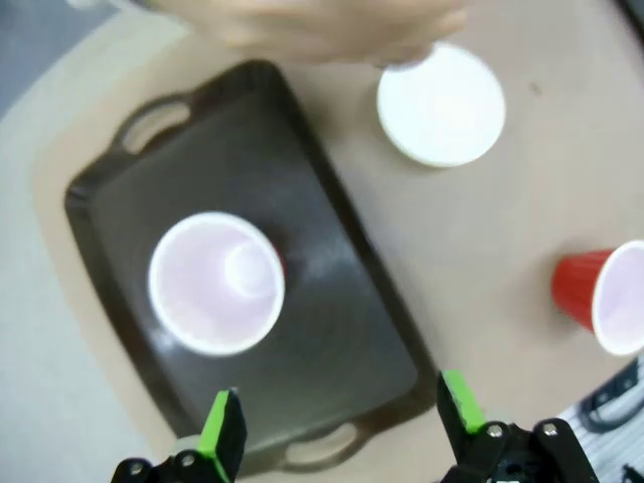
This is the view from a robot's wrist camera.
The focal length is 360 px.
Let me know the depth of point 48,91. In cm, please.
33.4 centimeters.
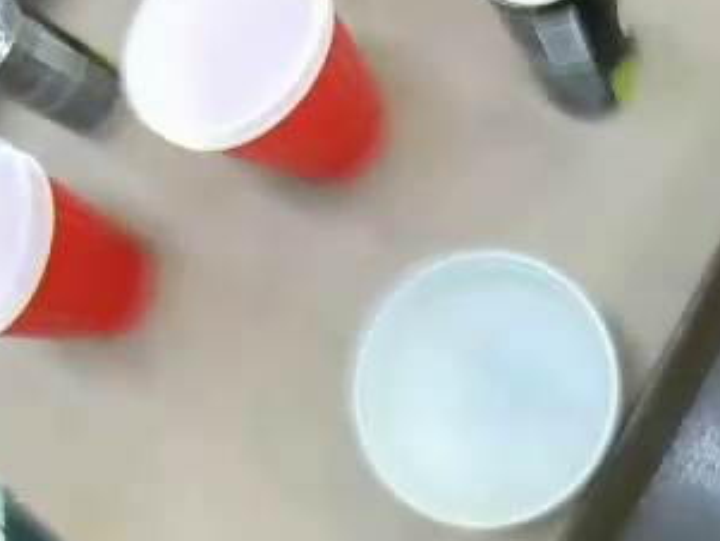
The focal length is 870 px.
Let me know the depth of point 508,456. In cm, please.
37.0 centimeters.
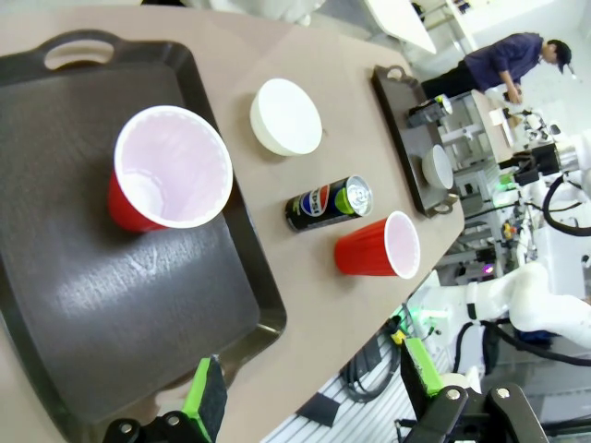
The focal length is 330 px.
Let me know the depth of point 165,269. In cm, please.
34.4 centimeters.
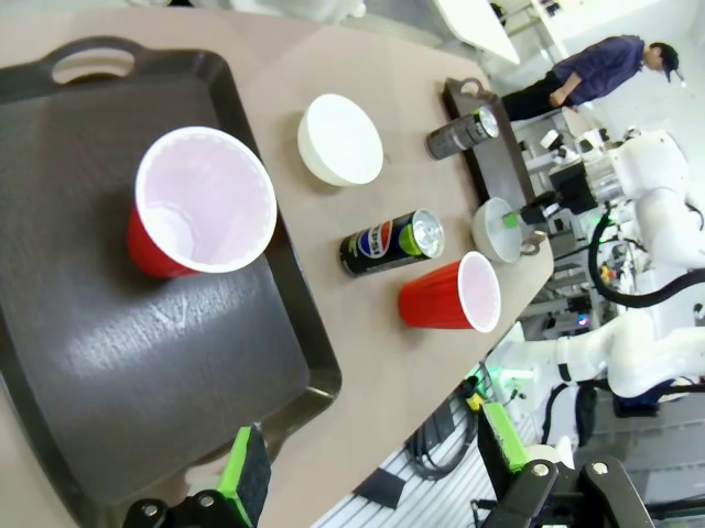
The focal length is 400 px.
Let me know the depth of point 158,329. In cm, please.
31.5 centimeters.
